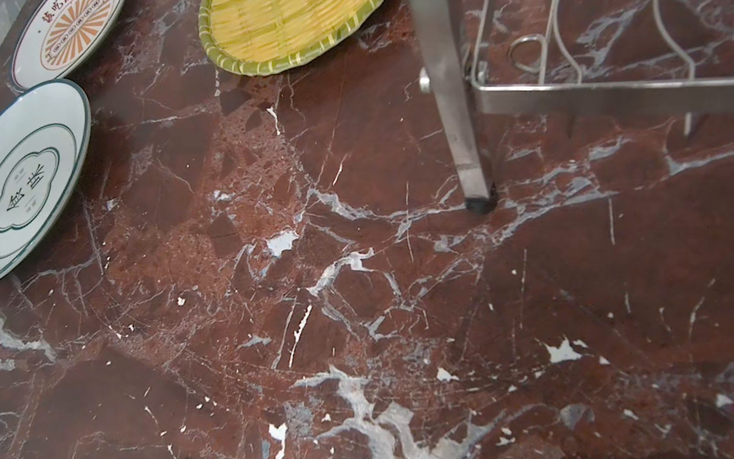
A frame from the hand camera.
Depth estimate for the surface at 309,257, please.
23.4 cm
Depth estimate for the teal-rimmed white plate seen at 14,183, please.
37.1 cm
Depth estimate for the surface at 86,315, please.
27.9 cm
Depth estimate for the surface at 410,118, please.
24.7 cm
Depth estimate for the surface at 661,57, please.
20.9 cm
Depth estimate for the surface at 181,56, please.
35.8 cm
